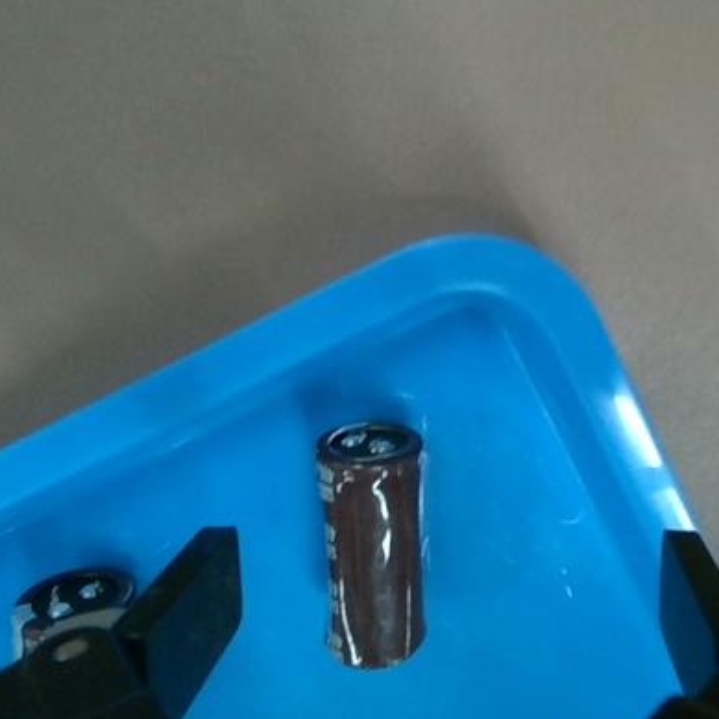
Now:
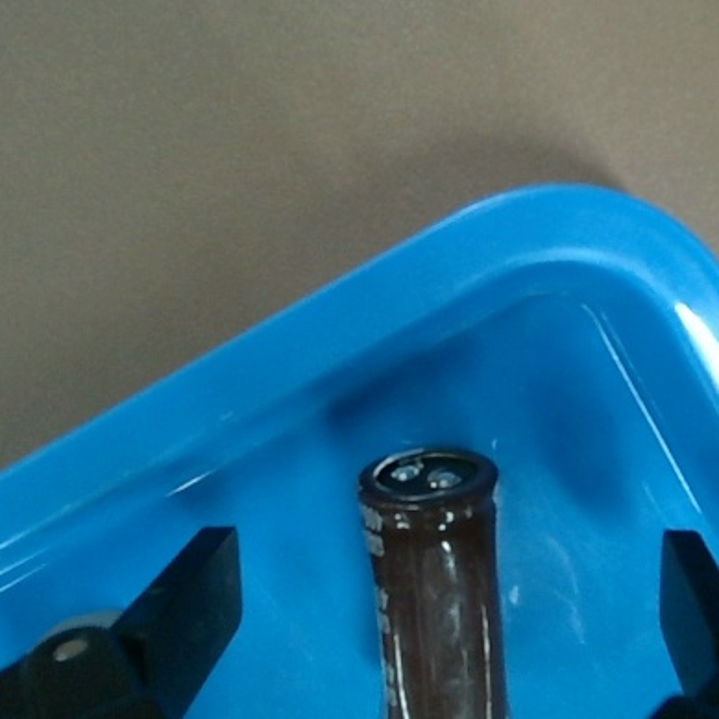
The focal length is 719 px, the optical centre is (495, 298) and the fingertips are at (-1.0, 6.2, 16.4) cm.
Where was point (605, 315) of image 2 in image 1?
[514, 331]
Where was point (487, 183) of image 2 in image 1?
[424, 224]
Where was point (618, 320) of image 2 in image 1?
[524, 338]
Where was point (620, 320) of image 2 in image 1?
[525, 338]
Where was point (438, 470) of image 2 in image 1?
[378, 439]
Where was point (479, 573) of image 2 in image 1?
[405, 515]
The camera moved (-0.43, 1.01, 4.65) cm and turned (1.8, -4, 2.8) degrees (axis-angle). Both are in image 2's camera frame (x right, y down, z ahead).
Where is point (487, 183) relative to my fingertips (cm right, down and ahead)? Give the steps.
Match in image 1: (424, 224)
Lens distortion: small
Corrected for the turn = (424, 224) rotated by (-1.8, 4, -2.8) degrees = (472, 249)
Shift in y = 249 - 183 = 66 px
Pixels from centre = 249 - 298 = -49 px
Depth = (focal length × move down - pixels from centre × move ahead) / shift = (719 × 1.01 - (-49) × 4.65) / 66 = (726.19 - (-227.85)) / 66 = 954.04 / 66 = 14.5 cm
Right of the camera = (x - centre x) × depth / focal length = (487 - 495) × 14.5 / 719 = -0.2 cm
Down from the camera = (y - centre y) × depth / focal length = (183 - 298) × 14.5 / 719 = -2.3 cm
From the fingertips = (right, down, depth) - fingertips = (-0.2, -2.3, 14.5) - (-1.0, 6.2, 16.4) = (0.8, -8.5, -1.9) cm
Would the fingertips close on that exact spot? no
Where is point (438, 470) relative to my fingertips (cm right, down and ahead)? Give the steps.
Match in image 1: (378, 439)
Lens distortion: small
Corrected for the turn = (378, 439) rotated by (-1.8, 4, -2.8) degrees = (436, 466)
Shift in y = 466 - 470 = -4 px, too small to triangulate
Estimated depth ≈ 14.7 cm
Right of the camera = (x - centre x) × depth / focal length = (438 - 495) × 14.7 / 719 = -1.2 cm
Down from the camera = (y - centre y) × depth / focal length = (470 - 298) × 14.7 / 719 = 3.5 cm
From the fingertips = (right, down, depth) - fingertips = (-1.2, 3.5, 14.7) - (-1.0, 6.2, 16.4) = (-0.2, -2.7, -1.7) cm
Would the fingertips close on that exact spot? no
